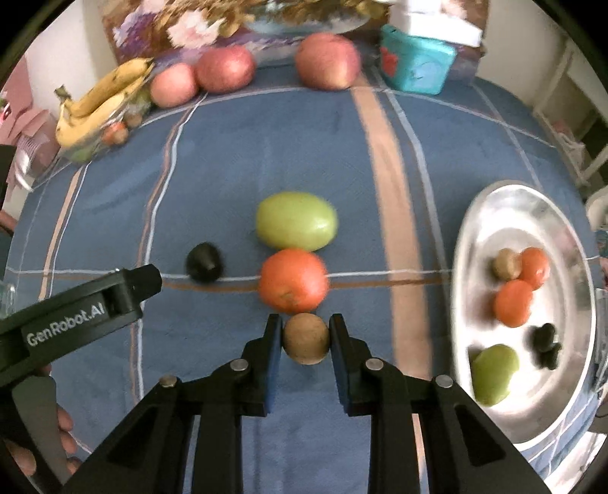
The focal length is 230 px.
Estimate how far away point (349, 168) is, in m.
0.175
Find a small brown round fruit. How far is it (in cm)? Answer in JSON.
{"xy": [306, 344], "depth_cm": 10.5}
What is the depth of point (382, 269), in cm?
15.1
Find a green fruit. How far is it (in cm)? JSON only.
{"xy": [296, 221], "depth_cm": 13.4}
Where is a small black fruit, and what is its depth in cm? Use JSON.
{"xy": [203, 261], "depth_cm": 14.3}
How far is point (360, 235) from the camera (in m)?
0.159
